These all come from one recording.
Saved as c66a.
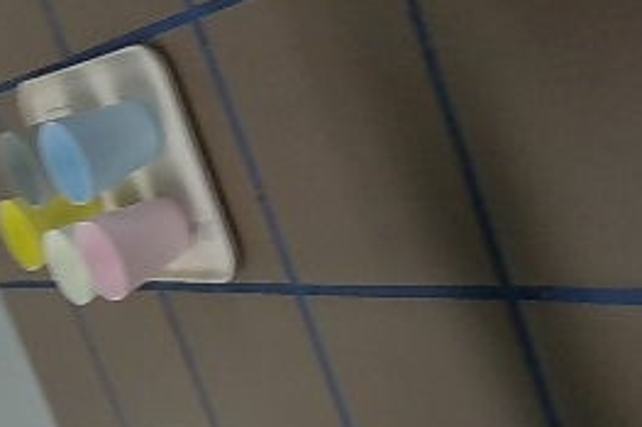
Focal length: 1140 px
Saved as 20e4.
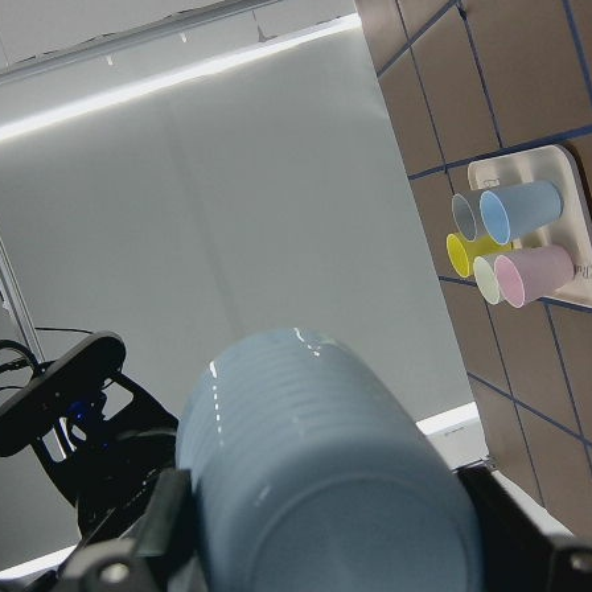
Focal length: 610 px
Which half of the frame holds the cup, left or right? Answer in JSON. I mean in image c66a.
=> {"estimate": "left"}
